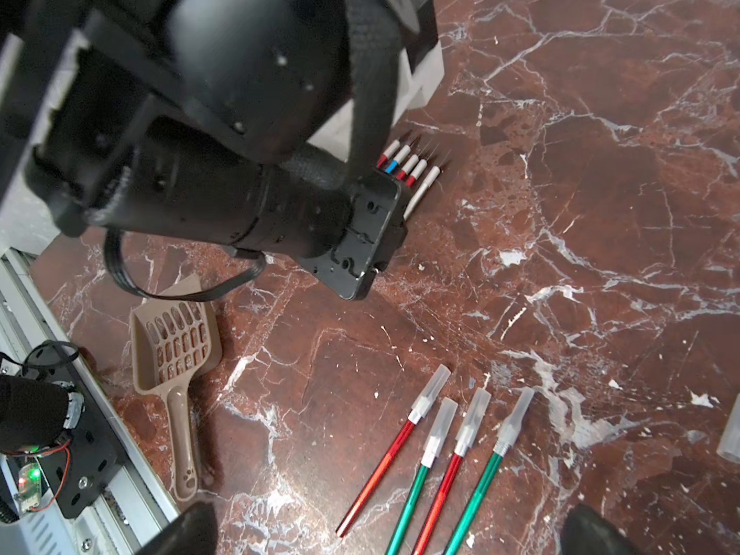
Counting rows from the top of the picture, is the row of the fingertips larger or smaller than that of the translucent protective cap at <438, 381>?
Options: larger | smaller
larger

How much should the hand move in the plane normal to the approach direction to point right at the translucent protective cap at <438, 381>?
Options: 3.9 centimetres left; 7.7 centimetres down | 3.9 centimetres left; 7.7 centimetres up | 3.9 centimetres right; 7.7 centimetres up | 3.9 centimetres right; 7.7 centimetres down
3.9 centimetres right; 7.7 centimetres down

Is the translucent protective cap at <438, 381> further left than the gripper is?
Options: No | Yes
No

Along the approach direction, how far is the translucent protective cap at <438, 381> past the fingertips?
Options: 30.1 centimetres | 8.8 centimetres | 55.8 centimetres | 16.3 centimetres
16.3 centimetres

